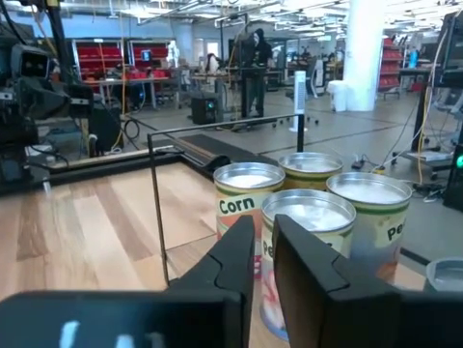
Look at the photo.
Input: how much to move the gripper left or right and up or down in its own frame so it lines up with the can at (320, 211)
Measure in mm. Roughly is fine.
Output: Move 52 mm right and 47 mm down.
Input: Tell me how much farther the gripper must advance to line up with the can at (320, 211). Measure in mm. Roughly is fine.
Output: Estimated 108 mm.
